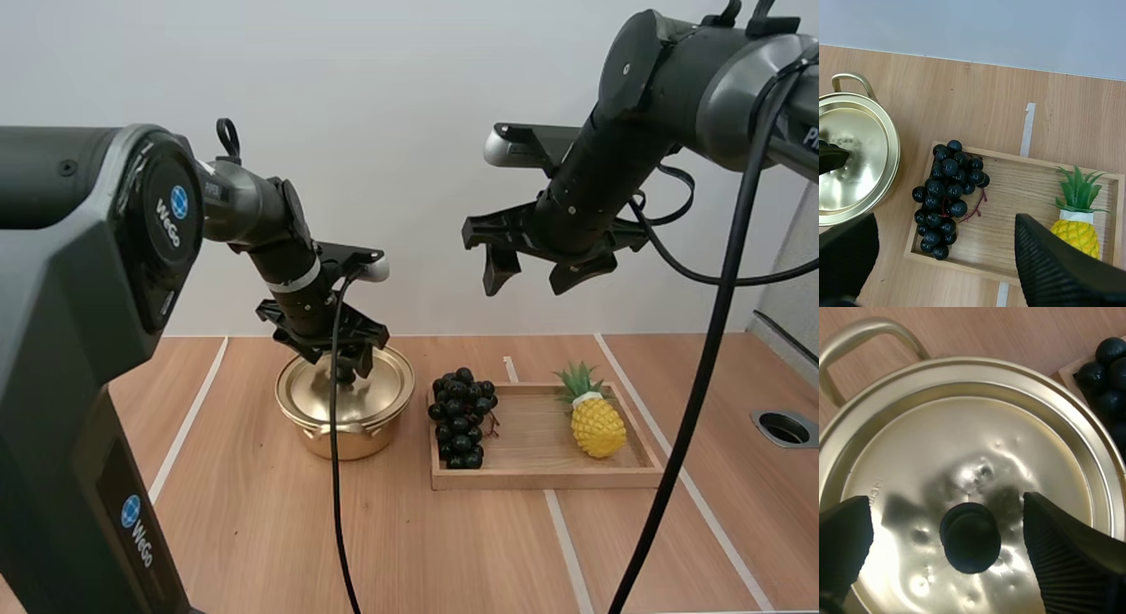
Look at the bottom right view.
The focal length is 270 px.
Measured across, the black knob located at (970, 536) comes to 0.023 meters.
